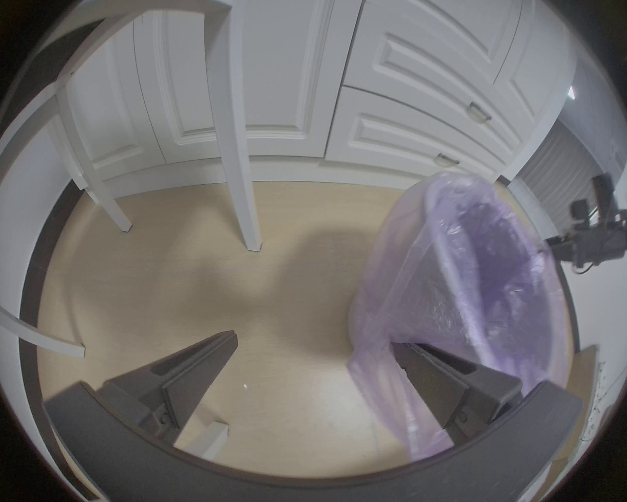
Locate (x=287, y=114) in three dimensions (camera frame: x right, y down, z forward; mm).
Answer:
(-54, -283, 292)

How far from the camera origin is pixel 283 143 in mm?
349

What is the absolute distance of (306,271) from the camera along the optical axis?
0.330m

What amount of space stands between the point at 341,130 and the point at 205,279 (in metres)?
0.430

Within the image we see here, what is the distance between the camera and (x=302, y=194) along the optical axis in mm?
442

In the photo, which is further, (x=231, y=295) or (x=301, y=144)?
(x=301, y=144)

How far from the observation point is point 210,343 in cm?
7.1

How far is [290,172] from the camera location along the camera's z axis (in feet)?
1.421

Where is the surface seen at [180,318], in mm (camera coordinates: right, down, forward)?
(-237, 120, 241)

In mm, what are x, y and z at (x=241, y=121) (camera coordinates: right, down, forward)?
(-74, -133, 139)

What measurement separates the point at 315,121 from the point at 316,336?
42.9cm

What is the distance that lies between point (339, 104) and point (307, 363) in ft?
1.622

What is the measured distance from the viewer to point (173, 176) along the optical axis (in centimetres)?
35.4

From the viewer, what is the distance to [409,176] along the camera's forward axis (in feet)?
1.594

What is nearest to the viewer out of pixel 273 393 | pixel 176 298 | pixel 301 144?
pixel 273 393

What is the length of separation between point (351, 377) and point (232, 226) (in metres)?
0.380

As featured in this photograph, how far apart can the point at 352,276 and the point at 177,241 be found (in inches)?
15.34

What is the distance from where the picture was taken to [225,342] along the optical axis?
0.079 metres

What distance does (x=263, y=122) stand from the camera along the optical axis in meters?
0.297

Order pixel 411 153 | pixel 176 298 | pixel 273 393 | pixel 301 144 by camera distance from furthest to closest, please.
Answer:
pixel 411 153 > pixel 301 144 > pixel 176 298 > pixel 273 393

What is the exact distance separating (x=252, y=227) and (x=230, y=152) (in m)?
0.135

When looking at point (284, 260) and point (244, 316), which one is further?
point (284, 260)

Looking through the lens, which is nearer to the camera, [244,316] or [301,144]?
[244,316]
